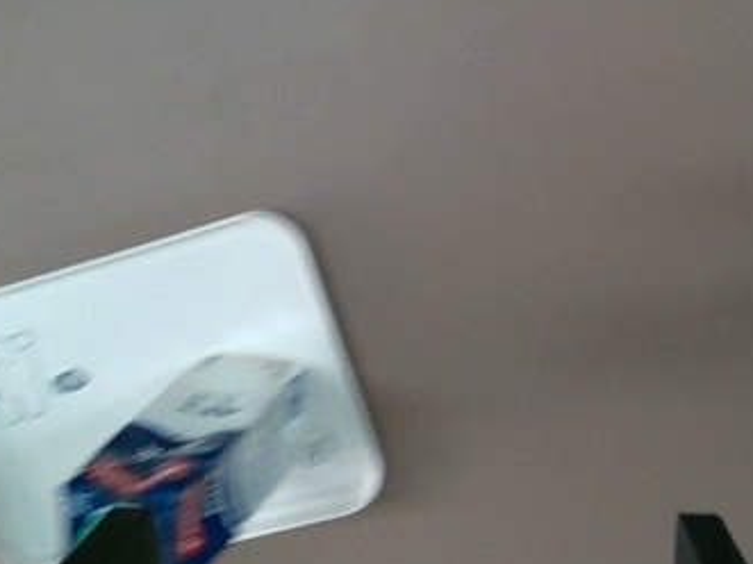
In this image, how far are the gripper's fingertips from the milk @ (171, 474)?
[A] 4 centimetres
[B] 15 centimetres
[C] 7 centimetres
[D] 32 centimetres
D
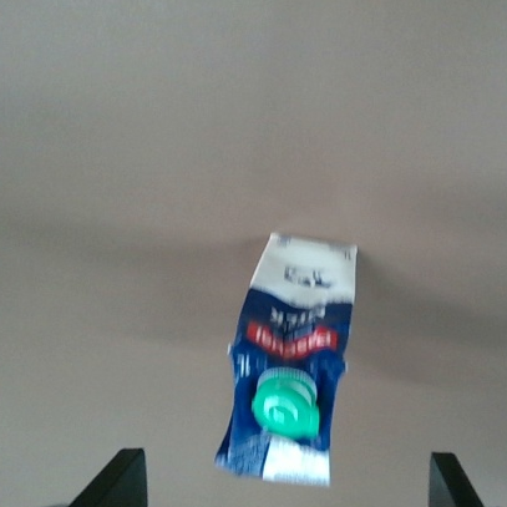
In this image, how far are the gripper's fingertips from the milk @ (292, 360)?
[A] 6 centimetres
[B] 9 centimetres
B
